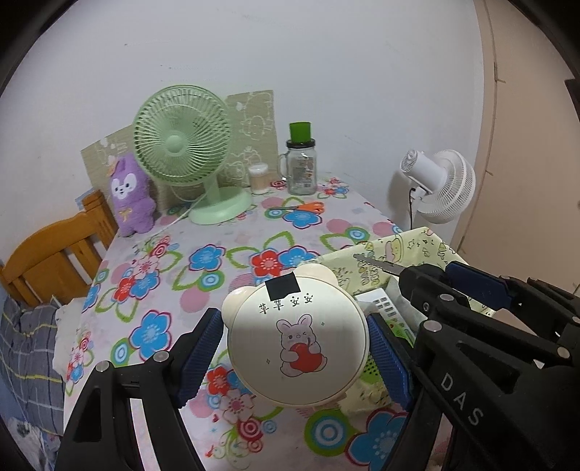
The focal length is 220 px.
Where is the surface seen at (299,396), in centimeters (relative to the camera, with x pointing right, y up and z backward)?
(0.3, -6.8, -9.1)

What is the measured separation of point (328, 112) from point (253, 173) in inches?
11.98

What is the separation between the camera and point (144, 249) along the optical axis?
1.472ft

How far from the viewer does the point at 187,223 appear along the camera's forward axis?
0.52 m

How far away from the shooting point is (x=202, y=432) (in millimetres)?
178

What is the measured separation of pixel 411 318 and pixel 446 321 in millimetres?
201

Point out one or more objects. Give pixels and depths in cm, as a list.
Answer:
- floral tablecloth (203, 261): 40.3 cm
- cream bear-eared round case (295, 341): 10.6 cm

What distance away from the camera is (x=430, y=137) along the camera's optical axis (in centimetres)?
71.4

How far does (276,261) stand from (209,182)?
276 mm

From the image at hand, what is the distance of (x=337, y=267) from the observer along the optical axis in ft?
0.82

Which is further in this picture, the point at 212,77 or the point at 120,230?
the point at 120,230

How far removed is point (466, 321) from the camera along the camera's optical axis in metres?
0.06

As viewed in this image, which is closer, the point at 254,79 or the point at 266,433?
the point at 266,433

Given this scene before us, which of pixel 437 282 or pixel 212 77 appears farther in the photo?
pixel 212 77

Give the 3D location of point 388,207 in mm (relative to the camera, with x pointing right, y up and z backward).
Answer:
(413, 197, -887)

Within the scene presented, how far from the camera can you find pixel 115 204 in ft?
1.49

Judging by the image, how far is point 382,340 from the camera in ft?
0.29

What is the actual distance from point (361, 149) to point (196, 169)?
1.828 ft
